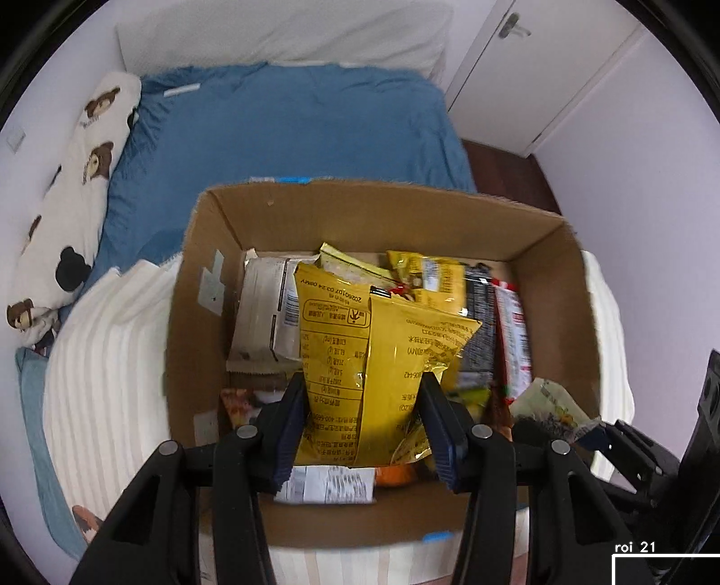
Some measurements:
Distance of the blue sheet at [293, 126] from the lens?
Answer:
roughly 28.6 inches
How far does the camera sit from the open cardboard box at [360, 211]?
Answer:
roughly 8.3 inches
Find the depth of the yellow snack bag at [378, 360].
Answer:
roughly 3.8 inches
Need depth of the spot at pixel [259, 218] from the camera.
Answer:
roughly 8.2 inches
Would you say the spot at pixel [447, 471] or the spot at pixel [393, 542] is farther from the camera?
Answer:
the spot at pixel [393, 542]
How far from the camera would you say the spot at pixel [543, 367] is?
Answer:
roughly 9.6 inches
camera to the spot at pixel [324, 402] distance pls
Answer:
roughly 3.8 inches
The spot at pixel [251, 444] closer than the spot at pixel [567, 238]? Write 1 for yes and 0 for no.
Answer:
1
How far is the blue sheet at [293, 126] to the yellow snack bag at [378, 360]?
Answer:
roughly 35.4 inches
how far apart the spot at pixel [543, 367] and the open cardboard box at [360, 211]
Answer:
roughly 9.6 inches
